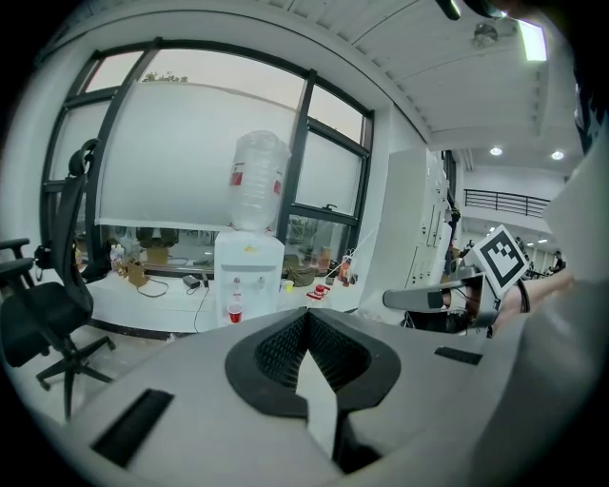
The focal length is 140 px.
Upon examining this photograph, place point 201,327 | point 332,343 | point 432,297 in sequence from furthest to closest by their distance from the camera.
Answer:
point 201,327, point 432,297, point 332,343

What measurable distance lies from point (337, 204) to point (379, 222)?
491 mm

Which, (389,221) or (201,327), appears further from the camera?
(389,221)

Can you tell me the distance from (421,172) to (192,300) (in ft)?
6.77

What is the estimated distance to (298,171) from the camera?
46.88 inches

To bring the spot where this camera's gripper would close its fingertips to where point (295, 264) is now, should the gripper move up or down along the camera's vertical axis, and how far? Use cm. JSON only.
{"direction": "down", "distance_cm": 18.2}

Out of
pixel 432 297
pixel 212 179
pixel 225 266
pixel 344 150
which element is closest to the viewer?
pixel 432 297

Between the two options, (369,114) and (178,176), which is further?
(369,114)

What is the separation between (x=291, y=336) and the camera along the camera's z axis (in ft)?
0.27

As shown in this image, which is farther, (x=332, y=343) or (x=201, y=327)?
(x=201, y=327)

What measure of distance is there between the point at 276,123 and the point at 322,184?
0.72 m

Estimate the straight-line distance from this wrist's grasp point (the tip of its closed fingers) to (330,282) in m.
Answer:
1.36

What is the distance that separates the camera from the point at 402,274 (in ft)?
3.81

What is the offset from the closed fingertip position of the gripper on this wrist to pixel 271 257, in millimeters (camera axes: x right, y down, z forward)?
(-159, 20, 526)

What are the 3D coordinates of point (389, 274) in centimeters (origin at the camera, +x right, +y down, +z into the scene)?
(82.7, 32.7, 126.9)

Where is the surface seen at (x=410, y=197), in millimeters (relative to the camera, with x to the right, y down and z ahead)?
(977, -406, 1127)

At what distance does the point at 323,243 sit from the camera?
1583mm

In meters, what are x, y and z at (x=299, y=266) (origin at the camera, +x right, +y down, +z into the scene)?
(-0.056, 0.251, 1.380)

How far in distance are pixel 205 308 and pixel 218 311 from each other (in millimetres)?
354

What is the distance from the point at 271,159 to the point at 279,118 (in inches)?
35.08

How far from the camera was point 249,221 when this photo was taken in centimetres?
61.9

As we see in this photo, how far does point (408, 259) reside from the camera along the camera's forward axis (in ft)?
3.68

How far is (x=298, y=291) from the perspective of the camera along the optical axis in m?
1.19

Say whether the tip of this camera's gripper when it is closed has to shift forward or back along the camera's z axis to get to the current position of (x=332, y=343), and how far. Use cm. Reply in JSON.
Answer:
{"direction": "back", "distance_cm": 3.5}

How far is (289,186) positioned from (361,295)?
1.37m

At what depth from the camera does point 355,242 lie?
166.3 cm

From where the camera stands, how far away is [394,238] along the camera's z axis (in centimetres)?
126.1
